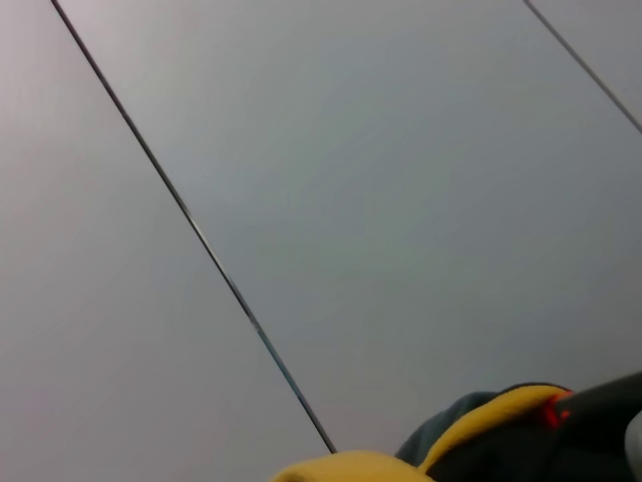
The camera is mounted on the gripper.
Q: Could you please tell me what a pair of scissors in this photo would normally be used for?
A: There don't appear to be any scissors in this photo.
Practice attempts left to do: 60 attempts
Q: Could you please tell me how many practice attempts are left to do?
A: 60 attempts
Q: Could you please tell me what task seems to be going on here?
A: Unclear from this photo
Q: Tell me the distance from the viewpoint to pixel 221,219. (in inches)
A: 19.2 in.
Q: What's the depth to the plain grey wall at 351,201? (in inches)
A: 19.6 in.
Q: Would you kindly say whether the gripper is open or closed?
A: I can't tell, because the gripper's jaws aren't clearly visible in this photo.
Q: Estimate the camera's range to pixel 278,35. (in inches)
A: 21.4 in.
